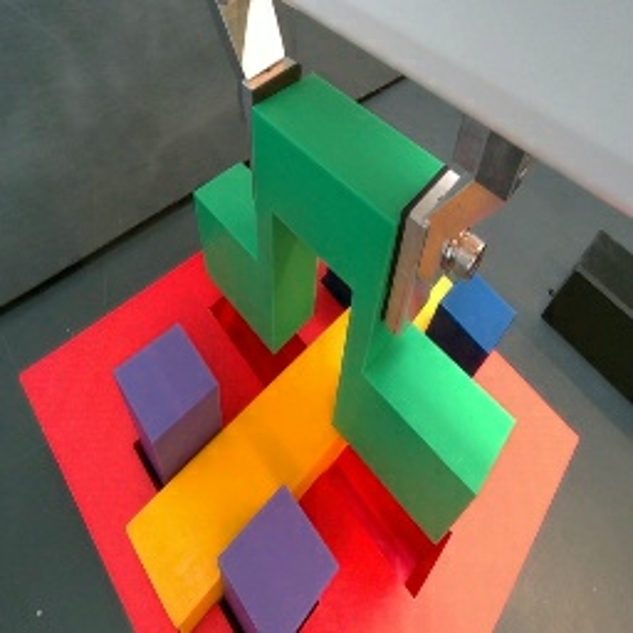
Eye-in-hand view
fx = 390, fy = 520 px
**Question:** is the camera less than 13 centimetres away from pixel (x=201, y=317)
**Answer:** no

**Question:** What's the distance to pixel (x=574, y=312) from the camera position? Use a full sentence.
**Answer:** From where the picture was taken, pixel (x=574, y=312) is about 32.6 centimetres away.

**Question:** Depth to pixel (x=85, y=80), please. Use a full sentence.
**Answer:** Judging by eye, pixel (x=85, y=80) is 29.4 centimetres from the camera.

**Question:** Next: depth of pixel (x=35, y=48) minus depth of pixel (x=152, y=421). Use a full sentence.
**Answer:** How much farther pixel (x=35, y=48) is than pixel (x=152, y=421) from the camera: 12.8 centimetres.

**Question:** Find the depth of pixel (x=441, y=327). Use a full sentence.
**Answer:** From where the picture was taken, pixel (x=441, y=327) is about 20.1 centimetres away.

